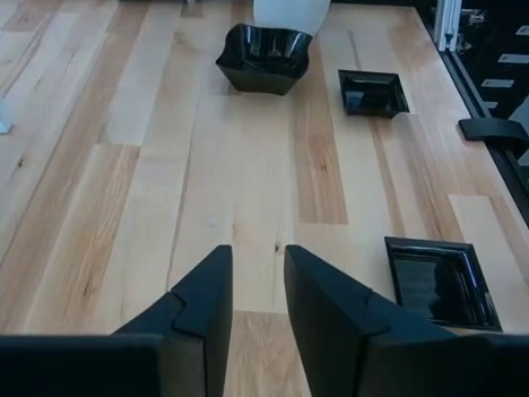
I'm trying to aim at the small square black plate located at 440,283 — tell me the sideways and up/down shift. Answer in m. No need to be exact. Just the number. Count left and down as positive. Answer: [-0.14, 0.08]
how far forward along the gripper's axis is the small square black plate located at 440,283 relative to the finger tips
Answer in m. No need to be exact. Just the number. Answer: 0.12
